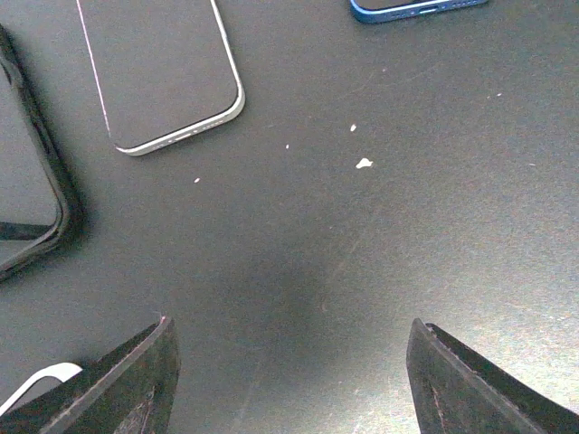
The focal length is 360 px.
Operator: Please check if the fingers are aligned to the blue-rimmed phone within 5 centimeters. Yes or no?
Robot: No.
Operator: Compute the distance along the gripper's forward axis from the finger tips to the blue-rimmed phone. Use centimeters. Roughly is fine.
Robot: 12
